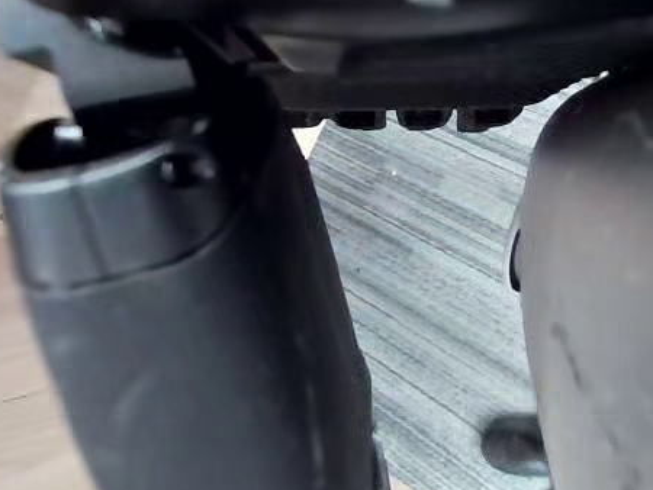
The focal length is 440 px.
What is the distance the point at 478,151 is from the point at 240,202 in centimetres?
56.5

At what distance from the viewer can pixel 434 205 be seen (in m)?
0.582

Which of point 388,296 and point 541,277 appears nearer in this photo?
point 541,277

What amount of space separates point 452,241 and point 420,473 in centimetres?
30.3

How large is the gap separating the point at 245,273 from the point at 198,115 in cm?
1.9

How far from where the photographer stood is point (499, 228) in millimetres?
551

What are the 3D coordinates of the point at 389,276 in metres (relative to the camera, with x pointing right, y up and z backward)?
(0.088, -0.043, -0.603)

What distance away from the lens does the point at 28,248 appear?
4.8 cm

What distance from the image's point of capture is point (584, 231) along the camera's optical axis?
6.6cm

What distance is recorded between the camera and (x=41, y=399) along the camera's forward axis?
0.509 meters

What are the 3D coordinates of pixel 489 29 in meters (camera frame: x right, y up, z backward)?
(0.019, 0.025, -0.048)

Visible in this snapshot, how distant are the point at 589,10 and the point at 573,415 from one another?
0.209 feet

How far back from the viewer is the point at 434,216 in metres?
0.581

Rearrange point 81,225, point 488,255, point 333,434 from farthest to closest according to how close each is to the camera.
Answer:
point 488,255 → point 333,434 → point 81,225

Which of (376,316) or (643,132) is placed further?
(376,316)

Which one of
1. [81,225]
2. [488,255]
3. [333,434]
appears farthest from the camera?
[488,255]

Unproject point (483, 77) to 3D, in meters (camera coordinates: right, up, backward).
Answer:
(0.024, 0.026, -0.064)

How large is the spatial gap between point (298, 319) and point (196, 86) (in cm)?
3.2

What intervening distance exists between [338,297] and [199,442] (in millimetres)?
30

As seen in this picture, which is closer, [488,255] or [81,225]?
[81,225]

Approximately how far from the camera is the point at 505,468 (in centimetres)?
53.4

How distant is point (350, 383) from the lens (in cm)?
7.4

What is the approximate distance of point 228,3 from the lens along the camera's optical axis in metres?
0.045
